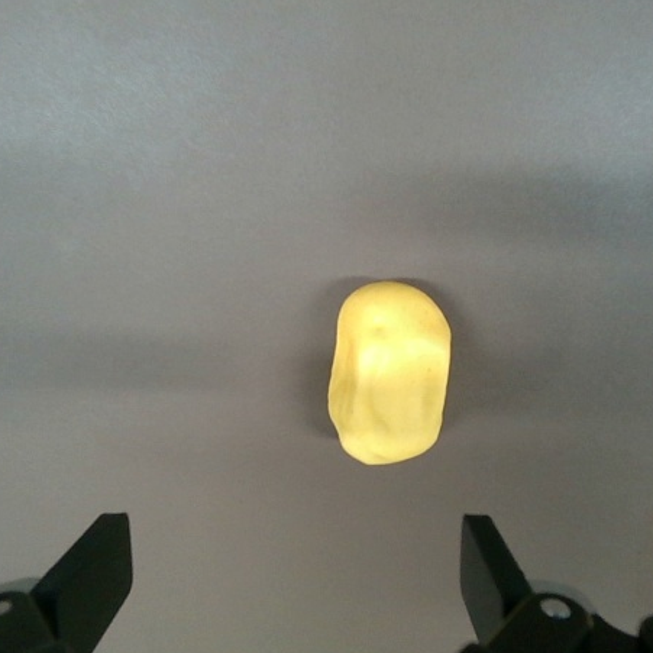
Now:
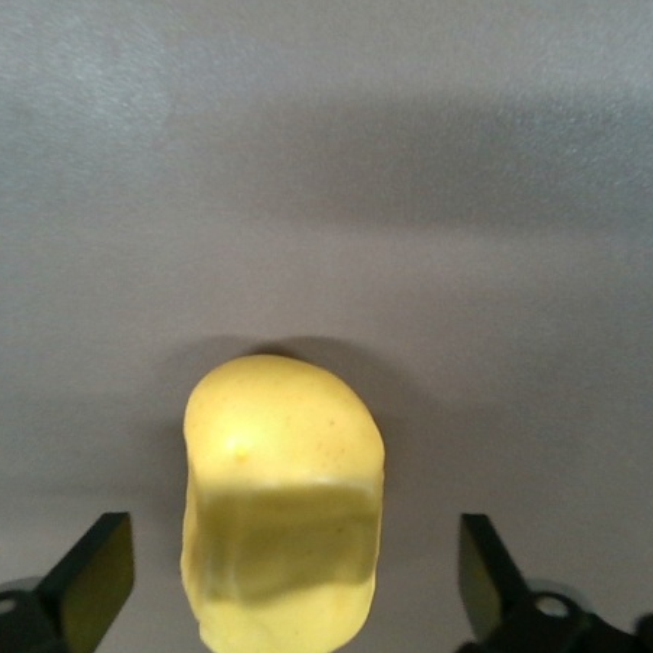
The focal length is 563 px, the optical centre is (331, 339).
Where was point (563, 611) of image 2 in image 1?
on the gripper
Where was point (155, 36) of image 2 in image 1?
[349, 118]
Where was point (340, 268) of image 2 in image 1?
[437, 241]
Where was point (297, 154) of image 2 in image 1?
[418, 178]
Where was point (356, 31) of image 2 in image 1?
[453, 117]
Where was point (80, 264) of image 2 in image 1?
[294, 236]
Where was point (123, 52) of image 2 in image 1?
[332, 126]
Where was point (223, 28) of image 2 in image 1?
[385, 115]
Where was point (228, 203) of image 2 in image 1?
[378, 204]
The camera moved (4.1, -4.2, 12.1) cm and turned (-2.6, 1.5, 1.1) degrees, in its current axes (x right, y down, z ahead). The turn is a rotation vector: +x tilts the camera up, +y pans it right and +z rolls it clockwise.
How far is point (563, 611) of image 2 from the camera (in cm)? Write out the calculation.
In image 1: it moves with the camera, so can't triangulate
Estimated depth ≈ 10.2 cm
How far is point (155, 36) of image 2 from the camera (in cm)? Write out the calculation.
In image 1: (349, 118)
Lens distortion: small
With the camera's turn undone = (349, 118) rotated by (2.6, -1.5, -1.1) degrees = (330, 88)
Shift in x = 330 - 155 = 175 px
Pixels from centre = 330 - 331 = -1 px
Depth = (focal length × move right - pixels from centre × move ahead) / shift = (563 × 4.1 - (-1) × 12.1) / 175 = (2308.3 - (-12.1)) / 175 = 2320.4 / 175 = 13.3 cm
